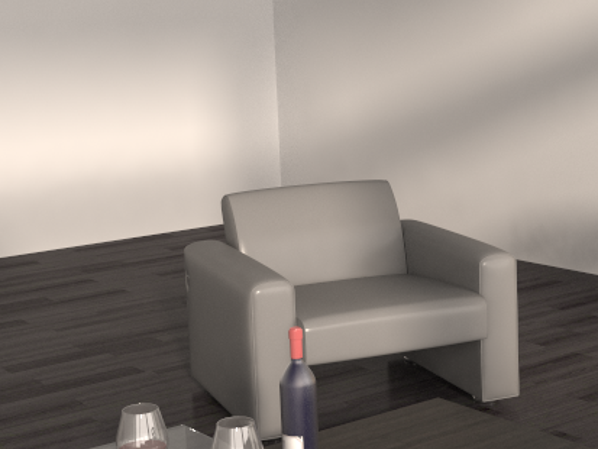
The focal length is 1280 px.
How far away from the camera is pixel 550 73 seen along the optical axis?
6.42 meters

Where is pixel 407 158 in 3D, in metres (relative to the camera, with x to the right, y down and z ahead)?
(0.64, -0.39, 7.47)

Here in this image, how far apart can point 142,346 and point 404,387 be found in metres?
1.28

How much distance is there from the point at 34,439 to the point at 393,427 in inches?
56.0

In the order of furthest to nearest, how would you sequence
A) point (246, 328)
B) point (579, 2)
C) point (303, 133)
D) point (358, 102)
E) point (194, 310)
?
point (303, 133) > point (358, 102) > point (579, 2) > point (194, 310) > point (246, 328)

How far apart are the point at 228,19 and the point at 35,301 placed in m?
2.65

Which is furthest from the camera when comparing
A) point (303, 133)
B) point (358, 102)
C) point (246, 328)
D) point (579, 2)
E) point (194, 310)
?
point (303, 133)

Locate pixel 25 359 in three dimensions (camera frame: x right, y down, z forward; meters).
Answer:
(-1.09, 0.54, 5.31)

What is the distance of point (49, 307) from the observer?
245 inches

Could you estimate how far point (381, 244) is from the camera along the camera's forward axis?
476 cm

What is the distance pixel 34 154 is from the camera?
762 centimetres

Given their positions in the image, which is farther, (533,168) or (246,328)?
(533,168)

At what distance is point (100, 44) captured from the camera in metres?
7.78

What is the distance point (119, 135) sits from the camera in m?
7.92

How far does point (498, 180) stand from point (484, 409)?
2685 millimetres

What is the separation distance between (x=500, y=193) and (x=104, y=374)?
8.79 feet

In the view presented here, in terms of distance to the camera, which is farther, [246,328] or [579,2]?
[579,2]

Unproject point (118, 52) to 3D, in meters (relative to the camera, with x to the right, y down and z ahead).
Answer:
(-1.09, -1.04, 7.85)

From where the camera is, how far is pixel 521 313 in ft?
18.5

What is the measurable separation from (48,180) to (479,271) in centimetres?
404

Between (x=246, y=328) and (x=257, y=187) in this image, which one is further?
(x=257, y=187)

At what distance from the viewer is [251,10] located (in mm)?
8333

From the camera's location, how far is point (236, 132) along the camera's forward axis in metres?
8.38
